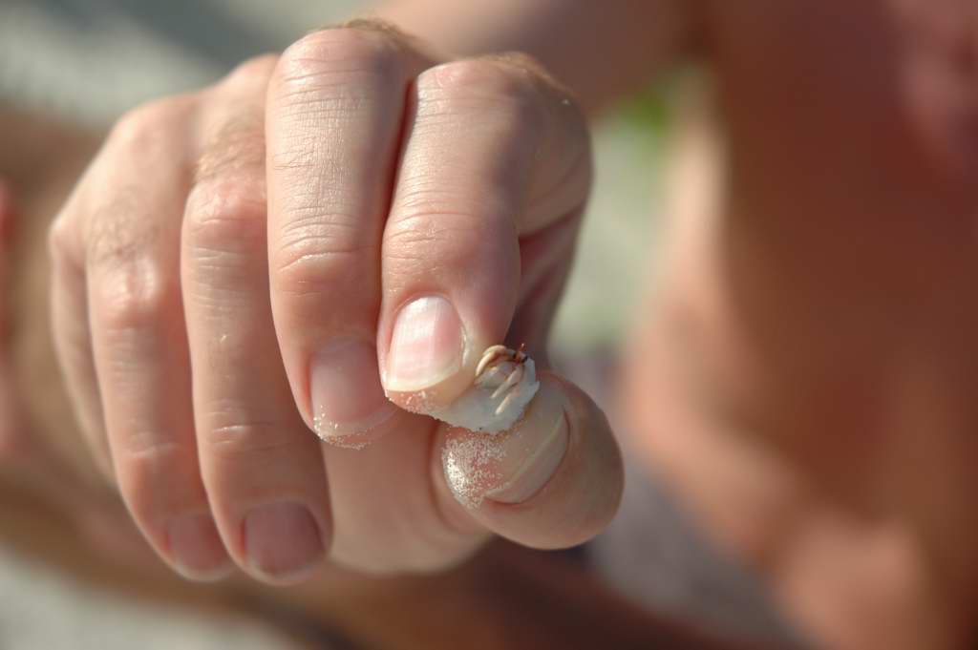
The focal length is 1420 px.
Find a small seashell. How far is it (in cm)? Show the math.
Pixel: (494, 392)
Edges: (455, 425), (531, 359)
Apparent span = sqrt((531 - 455)^2 + (425 - 359)^2) = 101 px
Physical span ≈ 1.3 cm
Depth = focal length * physical span / apparent span = 1420 * 1.3 / 101 = 18.3 cm
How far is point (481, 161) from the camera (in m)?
0.191
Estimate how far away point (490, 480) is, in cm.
18.7
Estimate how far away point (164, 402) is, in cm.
20.8
